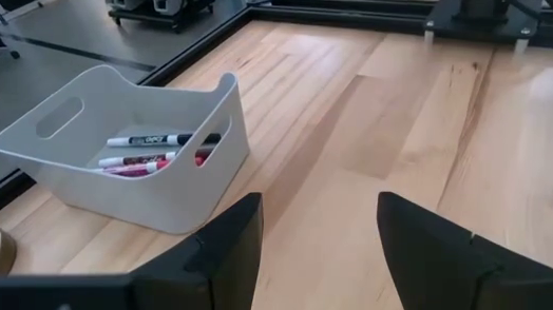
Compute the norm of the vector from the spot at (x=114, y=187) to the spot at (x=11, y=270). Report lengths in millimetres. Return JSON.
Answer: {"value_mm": 144}
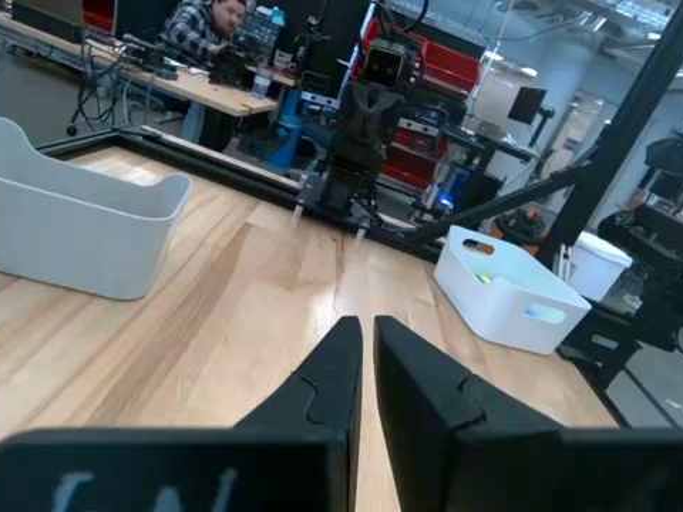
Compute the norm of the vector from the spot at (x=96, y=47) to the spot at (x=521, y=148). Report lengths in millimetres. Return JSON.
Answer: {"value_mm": 3227}
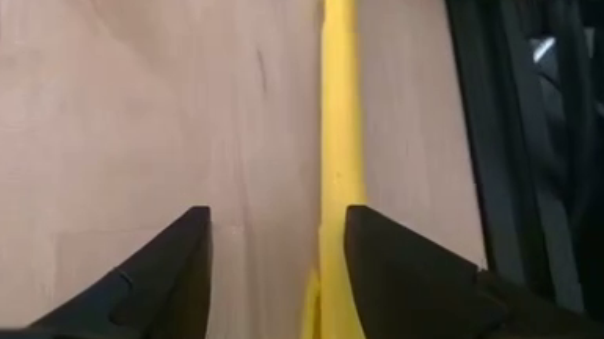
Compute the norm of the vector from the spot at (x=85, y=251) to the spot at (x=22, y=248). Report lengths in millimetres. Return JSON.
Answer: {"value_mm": 15}
